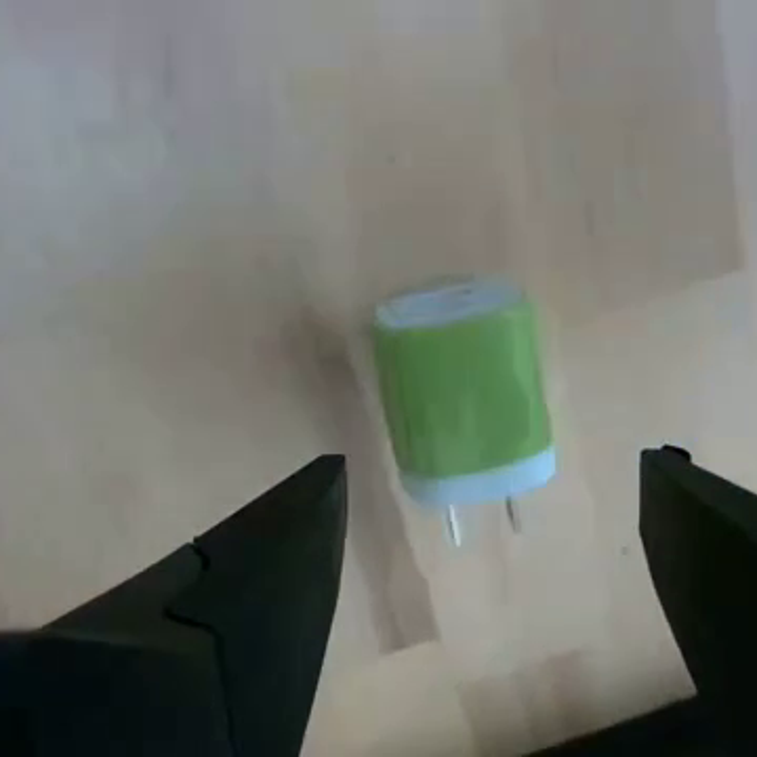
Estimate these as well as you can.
* **the green charger located at (463, 394) lateral displacement from the fingertips:** 0.7 cm left.
* **the green charger located at (463, 394) approach depth from the fingertips:** 2.3 cm.
